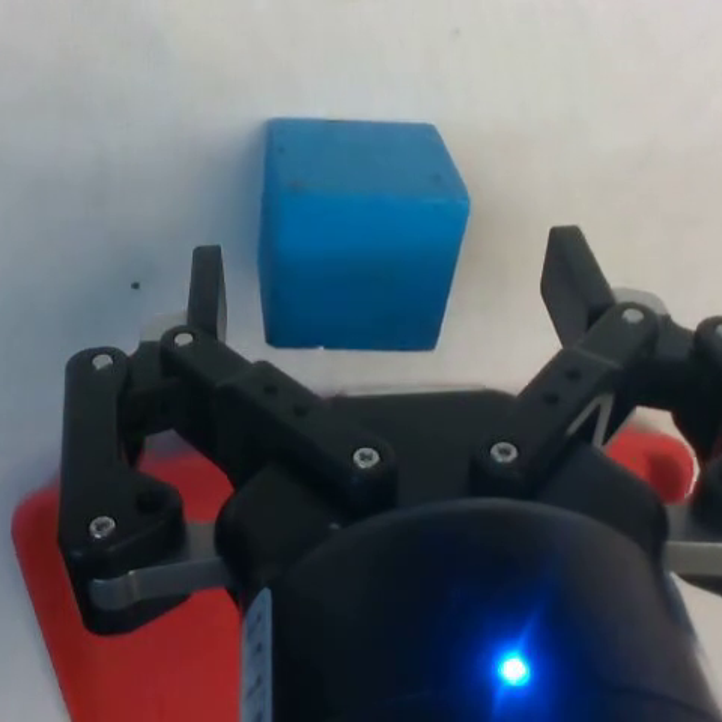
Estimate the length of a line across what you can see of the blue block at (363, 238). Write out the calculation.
Actual size: about 6.7 cm
Edges: (359, 348), (368, 122)
Size in the image = sqrt((368 - 359)^2 + (348 - 122)^2) = 226 px
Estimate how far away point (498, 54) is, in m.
0.266
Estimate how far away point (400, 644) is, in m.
0.106
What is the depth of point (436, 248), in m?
0.241
